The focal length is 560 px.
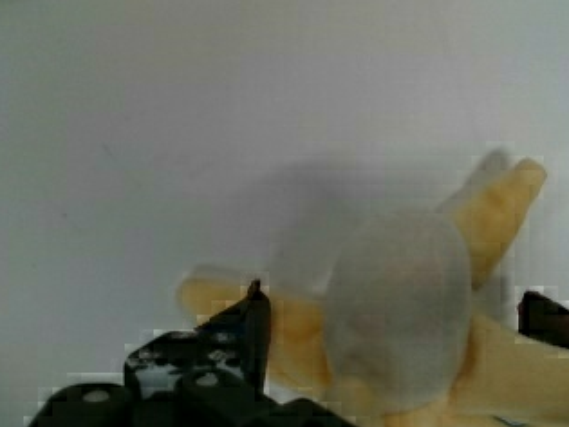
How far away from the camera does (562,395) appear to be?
129 mm

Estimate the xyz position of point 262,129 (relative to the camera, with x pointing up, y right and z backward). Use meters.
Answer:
(0.027, -0.007, -0.176)

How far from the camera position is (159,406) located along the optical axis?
0.103 metres

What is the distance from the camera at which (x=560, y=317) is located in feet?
0.497

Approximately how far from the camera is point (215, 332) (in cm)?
12.7

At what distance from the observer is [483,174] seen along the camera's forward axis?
178 millimetres

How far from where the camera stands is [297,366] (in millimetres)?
170

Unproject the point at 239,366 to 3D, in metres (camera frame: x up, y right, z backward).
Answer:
(-0.031, -0.009, -0.112)

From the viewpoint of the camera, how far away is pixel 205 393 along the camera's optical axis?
3.83 inches

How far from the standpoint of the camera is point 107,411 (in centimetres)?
9.2

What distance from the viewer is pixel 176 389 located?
0.108 m
